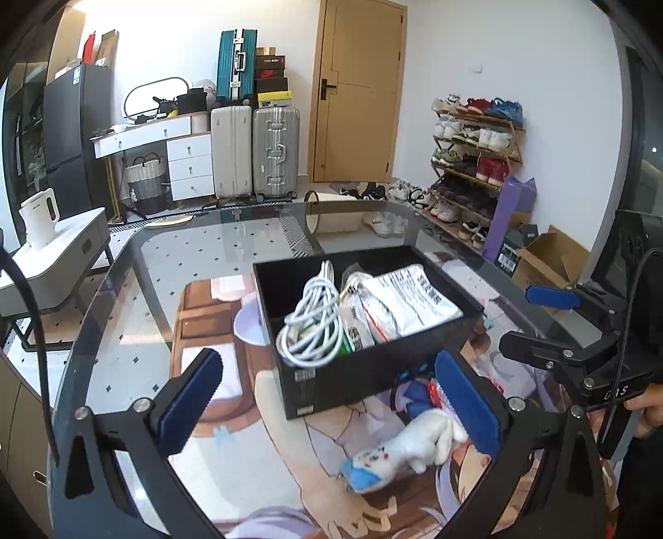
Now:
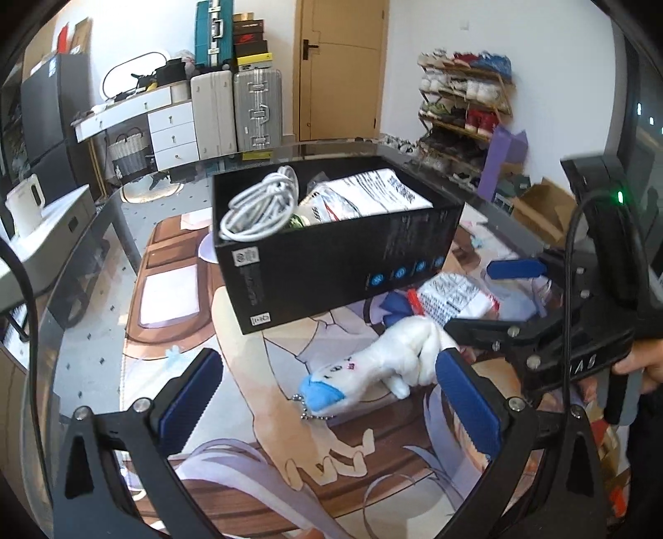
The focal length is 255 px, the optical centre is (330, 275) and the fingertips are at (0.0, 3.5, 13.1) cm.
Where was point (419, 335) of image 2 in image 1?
[437, 429]
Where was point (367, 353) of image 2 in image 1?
[397, 444]
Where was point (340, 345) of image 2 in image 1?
[371, 431]
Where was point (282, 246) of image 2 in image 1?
[334, 364]
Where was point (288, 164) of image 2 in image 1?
[328, 259]
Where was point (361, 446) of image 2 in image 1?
[386, 509]
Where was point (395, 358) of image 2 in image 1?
[418, 448]
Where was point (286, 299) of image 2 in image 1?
[328, 396]
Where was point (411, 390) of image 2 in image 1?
[427, 467]
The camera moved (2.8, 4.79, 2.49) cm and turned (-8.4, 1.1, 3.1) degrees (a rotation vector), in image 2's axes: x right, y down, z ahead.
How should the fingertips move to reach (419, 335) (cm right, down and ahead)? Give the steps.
In image 1: (437, 429)
Lens distortion: too large to triangulate
Estimated depth ≈ 13.3 cm
Right of the camera ≈ 4.9 cm
Down from the camera ≈ 3.3 cm
Offset = (right, down, depth) - fingertips = (4.9, 3.3, 13.3) - (0.0, 3.5, 13.1) = (4.9, -0.2, 0.2) cm
Between the fingers? maybe
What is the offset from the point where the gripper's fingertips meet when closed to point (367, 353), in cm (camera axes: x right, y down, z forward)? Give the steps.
In image 1: (397, 444)
Lens distortion: too large to triangulate
Estimated depth ≈ 13.0 cm
Right of the camera ≈ 2.0 cm
Down from the camera ≈ 4.1 cm
Offset = (right, down, depth) - fingertips = (2.0, 4.1, 13.0) - (0.0, 3.5, 13.1) = (2.0, 0.6, -0.1) cm
Between the fingers? maybe
